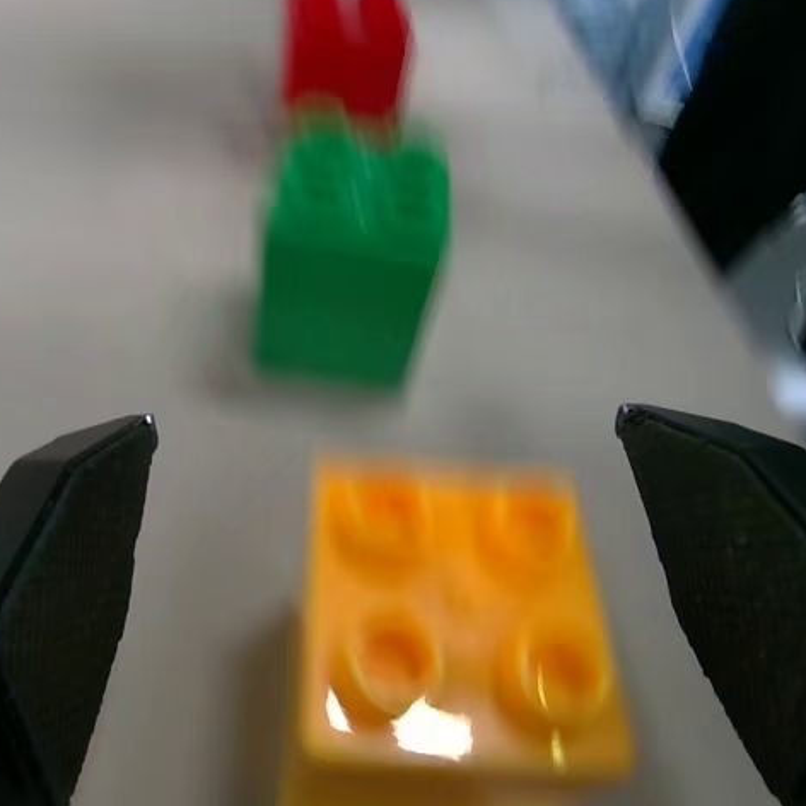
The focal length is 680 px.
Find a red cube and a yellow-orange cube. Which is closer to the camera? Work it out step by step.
Red cube: pixel (345, 58), depth ≈ 16.4 cm
Yellow-orange cube: pixel (458, 629), depth ≈ 7.8 cm
Comparison: 7.8 < 16.4
Answer: yellow-orange cube
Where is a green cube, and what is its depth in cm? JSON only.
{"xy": [350, 251], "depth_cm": 11.6}
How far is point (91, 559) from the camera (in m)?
0.075
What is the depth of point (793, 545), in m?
0.065
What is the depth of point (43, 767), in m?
0.062
